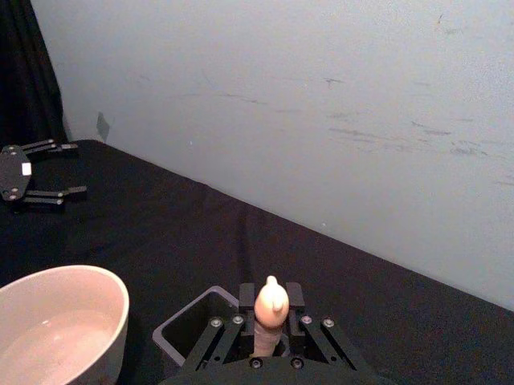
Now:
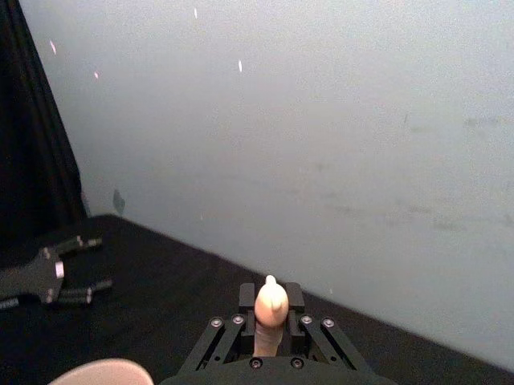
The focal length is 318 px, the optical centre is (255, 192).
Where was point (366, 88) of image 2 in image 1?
out of view
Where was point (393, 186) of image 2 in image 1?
[412, 105]
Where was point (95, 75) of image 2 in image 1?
out of view
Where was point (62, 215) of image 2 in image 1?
[39, 136]
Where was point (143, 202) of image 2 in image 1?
[129, 125]
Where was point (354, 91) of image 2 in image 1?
out of view
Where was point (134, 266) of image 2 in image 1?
[114, 187]
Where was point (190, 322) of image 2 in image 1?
[171, 241]
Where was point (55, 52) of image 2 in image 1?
out of view
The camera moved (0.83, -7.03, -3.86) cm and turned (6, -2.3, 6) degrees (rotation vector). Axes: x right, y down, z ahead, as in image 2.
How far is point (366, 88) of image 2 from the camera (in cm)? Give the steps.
Match in image 1: out of view, so can't triangulate
Depth by eye ~ 36.5 cm
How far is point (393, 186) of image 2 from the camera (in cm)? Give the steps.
Match in image 1: (412, 105)
Lens distortion: small
Corrected for the turn = (412, 105) rotated by (-6, 2.3, -6) degrees = (416, 122)
Shift in y = 122 - 186 = -64 px
Pixels from centre = 122 - 192 = -70 px
Depth = (focal length * move down - pixels from centre * move ahead) / shift = (318 * (-7.03) - (-70) * (-3.86)) / (-64) = (-2235.54 - 270.2) / (-64) = -2505.74 / (-64) = 39.2 cm
